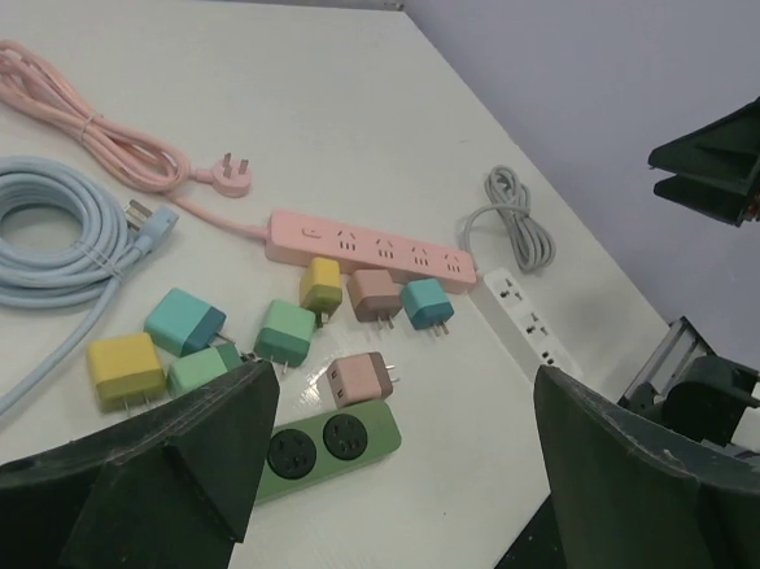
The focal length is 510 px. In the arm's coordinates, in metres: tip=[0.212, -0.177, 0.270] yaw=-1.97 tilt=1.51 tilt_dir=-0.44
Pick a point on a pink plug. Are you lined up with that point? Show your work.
Pink plug: pixel (359, 379)
Where the gripper would land if lowered straight down: (215, 533)
Error right in the image ≈ 0.084 m
Error up in the image ≈ 0.128 m
Image right, in the arm's axes = (cos(yaw), sin(yaw)) = (cos(-1.97), sin(-1.97)) = (-0.389, -0.921)
Image up, in the arm's axes = (-sin(yaw), cos(yaw)) = (0.921, -0.389)
Move = error right · image right + error up · image up = 0.084 · (-0.389, -0.921) + 0.128 · (0.921, -0.389) = (0.085, -0.127) m
New position = tip + move = (0.212, -0.177) + (0.085, -0.127) = (0.297, -0.304) m
Distance to move = √(0.085² + (-0.127)²) = 0.153 m
Lined up (within 0.02 m)? 0.153 ≥ 0.02, so no
